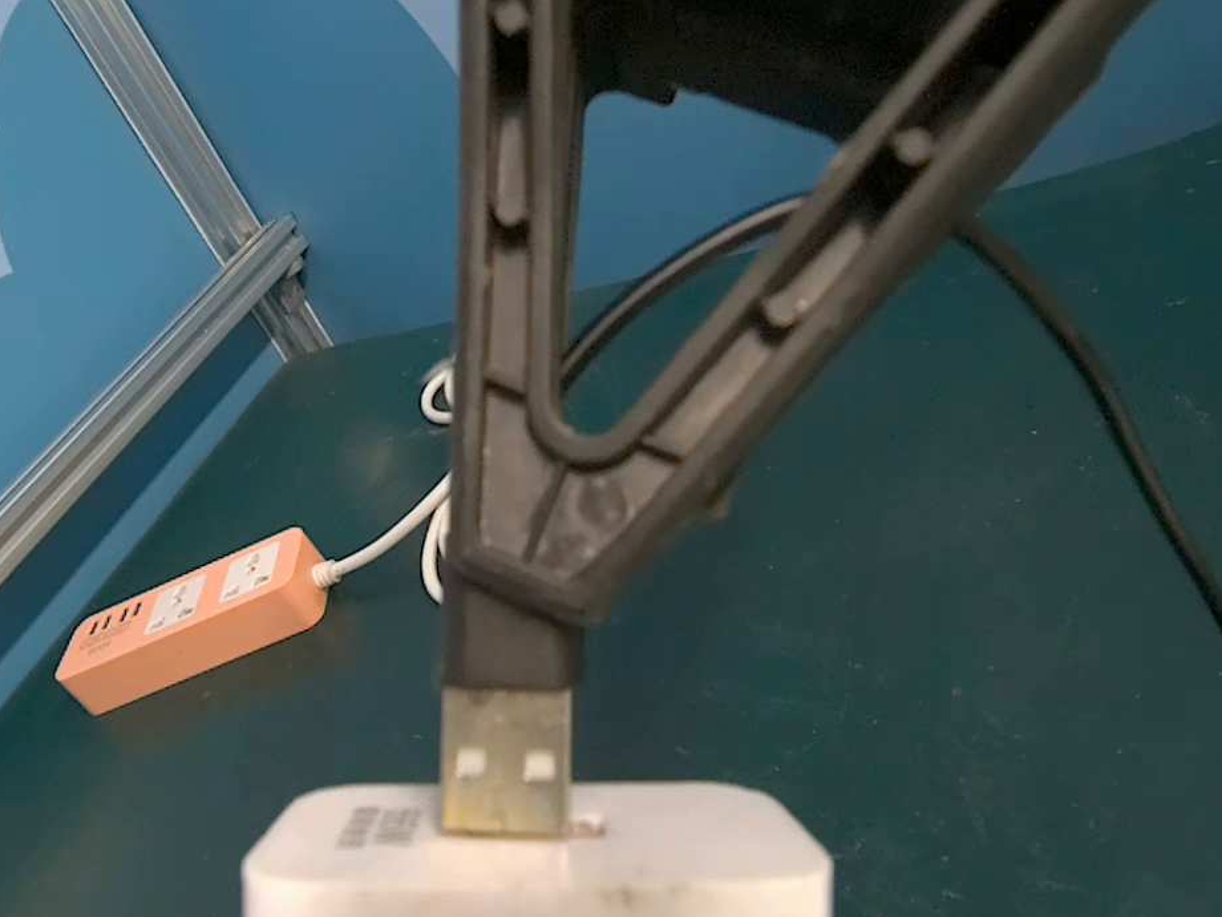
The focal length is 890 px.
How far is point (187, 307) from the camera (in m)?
0.671
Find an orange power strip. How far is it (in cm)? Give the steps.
Position in the image: (250, 598)
Opposite edges: (61, 683), (311, 573)
Span in the image = √((311 - 61)² + (683 - 573)²) = 273 px
Real span ≈ 15.0 cm
Distance = focal length × real span / span in the image = 890 × 15.0 / 273 = 48.9 cm
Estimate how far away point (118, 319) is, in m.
0.656
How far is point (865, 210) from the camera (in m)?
0.069
